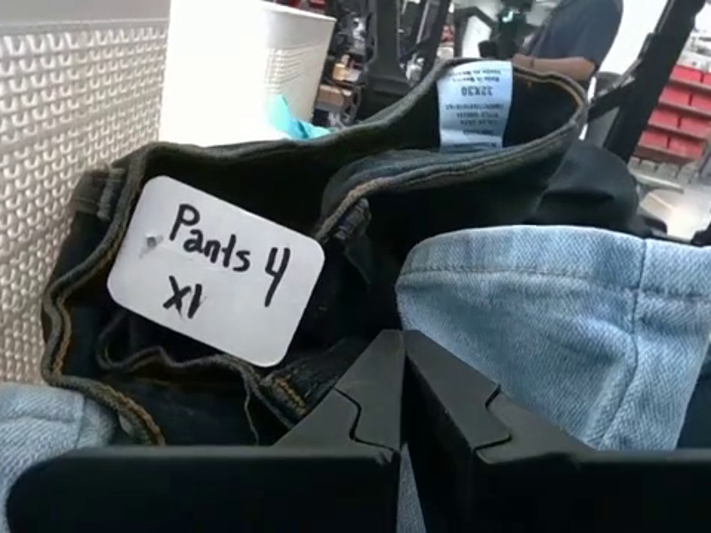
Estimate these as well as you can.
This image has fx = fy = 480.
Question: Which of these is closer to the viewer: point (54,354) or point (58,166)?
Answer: Point (54,354).

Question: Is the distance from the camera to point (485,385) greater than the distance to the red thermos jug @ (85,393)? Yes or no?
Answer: Not in frame.

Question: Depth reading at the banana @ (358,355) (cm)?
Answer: No banana in view.

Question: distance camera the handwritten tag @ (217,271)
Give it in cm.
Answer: 12.6 centimeters.

